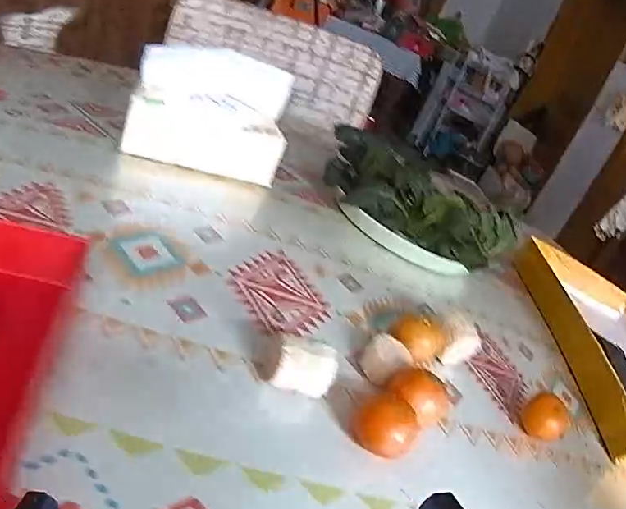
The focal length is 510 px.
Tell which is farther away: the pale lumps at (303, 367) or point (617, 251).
Point (617, 251)
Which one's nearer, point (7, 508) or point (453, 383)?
Point (7, 508)
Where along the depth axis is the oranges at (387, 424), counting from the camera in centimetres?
About 24.4 cm
